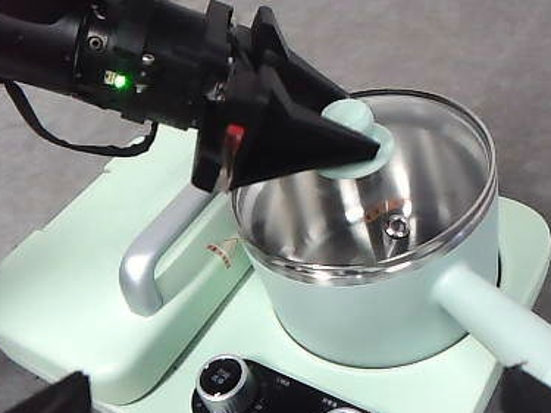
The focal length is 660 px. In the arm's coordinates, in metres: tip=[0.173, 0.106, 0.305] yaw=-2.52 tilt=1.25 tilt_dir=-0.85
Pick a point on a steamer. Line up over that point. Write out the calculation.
Steamer: pixel (372, 307)
Spot straight below the gripper: below the image
Gap right in the image ≈ -0.005 m
Gap up in the image ≈ 0.168 m
Image right, in the arm's axes = (cos(yaw), sin(yaw)) = (cos(-2.52), sin(-2.52)) = (-0.813, -0.582)
Image up, in the arm's axes = (-sin(yaw), cos(yaw)) = (0.582, -0.813)
Move = gap right × image right + gap up × image up = -0.005 × (-0.813, -0.582) + 0.168 × (0.582, -0.813) = (0.102, -0.134) m
Target = tip + move = (0.173, 0.106) + (0.102, -0.134) = (0.275, -0.028) m
Distance to move = √(0.102² + (-0.134)²) = 0.168 m
Already lined up (within 0.02 m)? 0.168 ≥ 0.02, so no
